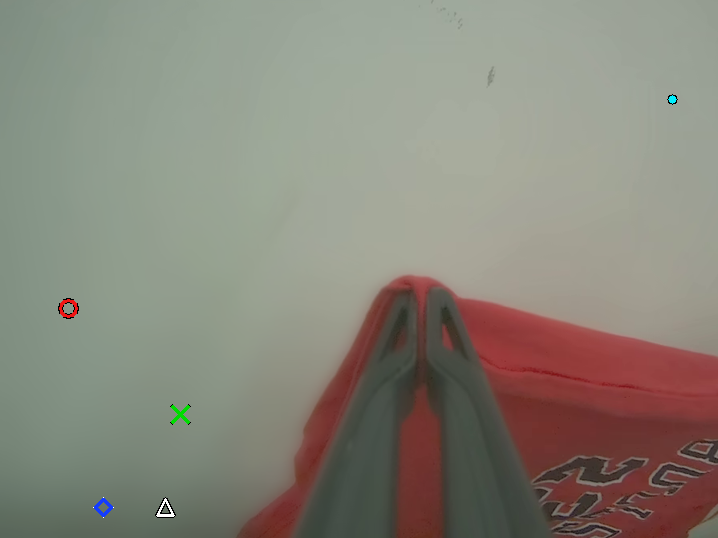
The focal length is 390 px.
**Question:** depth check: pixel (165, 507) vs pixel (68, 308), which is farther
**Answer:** pixel (165, 507)

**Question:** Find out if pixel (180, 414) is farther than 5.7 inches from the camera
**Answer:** Yes

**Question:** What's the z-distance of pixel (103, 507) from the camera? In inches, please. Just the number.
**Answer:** 10.3

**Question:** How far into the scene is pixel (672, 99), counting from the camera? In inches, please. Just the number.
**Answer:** 9.3

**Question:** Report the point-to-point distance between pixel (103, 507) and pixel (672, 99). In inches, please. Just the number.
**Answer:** 18.2

